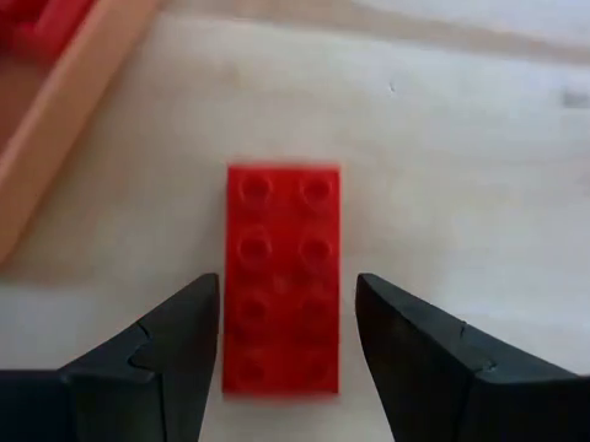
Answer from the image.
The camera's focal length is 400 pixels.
Q: please estimate depth for the red eight-stud brick near [283, 283]
A rough figure will do. Tell me briefly.
A: The red eight-stud brick near [283, 283] sits about 4 in away.
Q: Sideways move to line up with the orange tray near [44, 160], please. A rough figure will do. Tell me briefly.
A: Looks like 3 in left.
